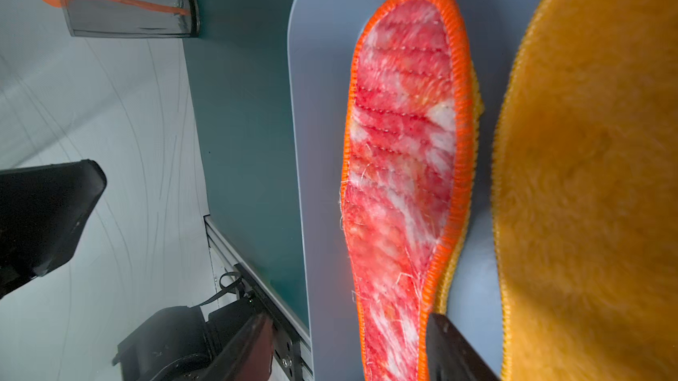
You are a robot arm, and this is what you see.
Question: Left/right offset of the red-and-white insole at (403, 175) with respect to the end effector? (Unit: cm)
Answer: right by 2.6 centimetres

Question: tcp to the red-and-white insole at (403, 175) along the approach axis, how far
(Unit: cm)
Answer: 4.6 centimetres

